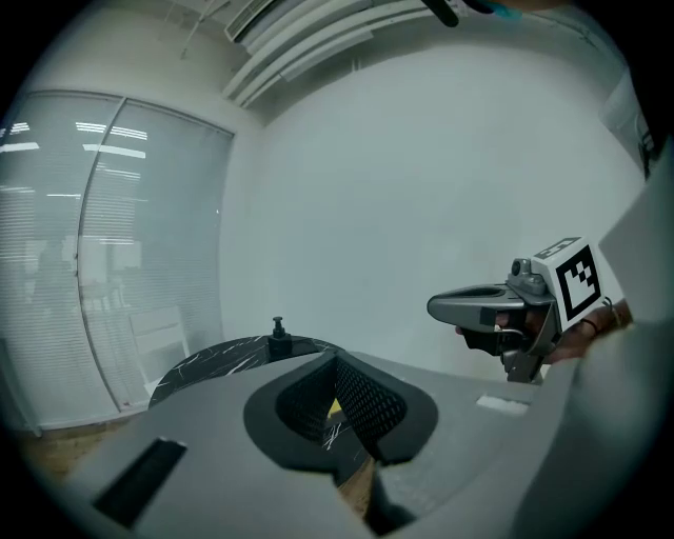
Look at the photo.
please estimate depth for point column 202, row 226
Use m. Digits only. 1.025
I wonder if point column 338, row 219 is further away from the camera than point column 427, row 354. Yes.
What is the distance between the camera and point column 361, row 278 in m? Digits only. 0.782
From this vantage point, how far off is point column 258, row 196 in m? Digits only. 1.242
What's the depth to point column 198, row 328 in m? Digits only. 1.013
